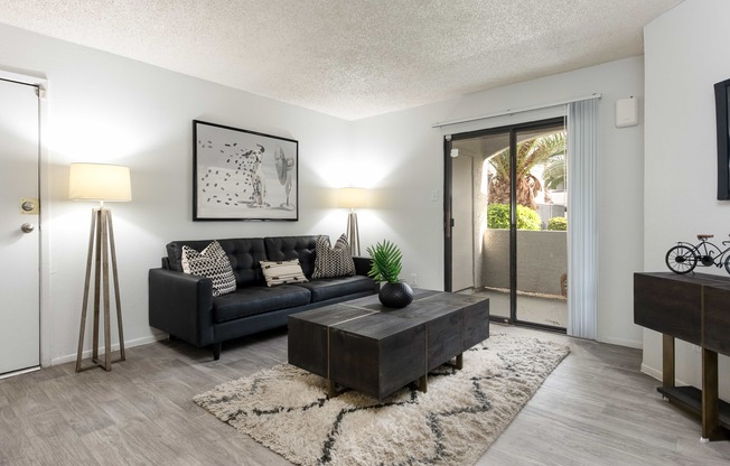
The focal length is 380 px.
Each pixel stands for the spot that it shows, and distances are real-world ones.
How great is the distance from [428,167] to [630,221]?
217 cm

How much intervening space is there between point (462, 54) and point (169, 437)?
3.39 m

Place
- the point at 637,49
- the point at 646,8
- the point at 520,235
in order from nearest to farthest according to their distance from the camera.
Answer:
the point at 646,8 < the point at 637,49 < the point at 520,235

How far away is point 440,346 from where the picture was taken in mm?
2381

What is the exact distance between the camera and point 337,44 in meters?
3.01

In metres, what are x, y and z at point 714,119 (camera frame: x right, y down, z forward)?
(2.06, -0.67, 2.21)

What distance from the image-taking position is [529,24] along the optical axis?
2709 mm

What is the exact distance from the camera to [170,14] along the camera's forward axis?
2.54 m

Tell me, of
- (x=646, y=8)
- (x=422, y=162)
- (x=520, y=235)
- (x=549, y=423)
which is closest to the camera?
(x=549, y=423)

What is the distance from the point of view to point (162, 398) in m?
2.30

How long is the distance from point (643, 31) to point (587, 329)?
8.09 feet

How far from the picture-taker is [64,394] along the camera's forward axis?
2373 mm

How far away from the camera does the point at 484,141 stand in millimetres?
4199

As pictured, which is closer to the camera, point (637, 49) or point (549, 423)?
point (549, 423)

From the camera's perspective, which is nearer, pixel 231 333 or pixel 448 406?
pixel 448 406

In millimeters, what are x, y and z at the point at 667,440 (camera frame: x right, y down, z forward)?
(1478, 1013, 1834)

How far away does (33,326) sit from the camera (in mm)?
2789

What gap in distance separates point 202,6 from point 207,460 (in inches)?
104

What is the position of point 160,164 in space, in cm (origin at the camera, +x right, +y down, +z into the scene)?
(-188, -63, 346)

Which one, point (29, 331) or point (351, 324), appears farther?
point (29, 331)

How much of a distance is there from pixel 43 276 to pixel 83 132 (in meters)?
1.15

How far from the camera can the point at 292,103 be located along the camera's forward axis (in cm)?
458

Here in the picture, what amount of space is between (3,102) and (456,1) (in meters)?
3.19
